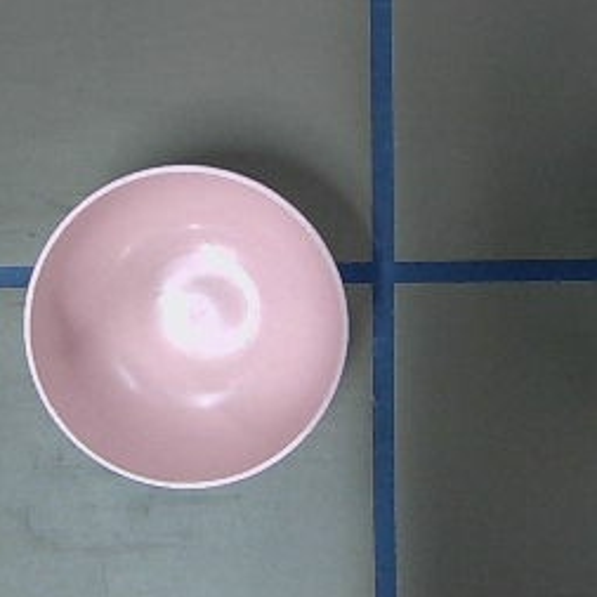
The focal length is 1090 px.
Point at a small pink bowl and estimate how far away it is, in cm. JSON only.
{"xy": [187, 303], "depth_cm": 50.0}
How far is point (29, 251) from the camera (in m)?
0.509
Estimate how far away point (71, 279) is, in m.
0.480
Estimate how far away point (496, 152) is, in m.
0.498
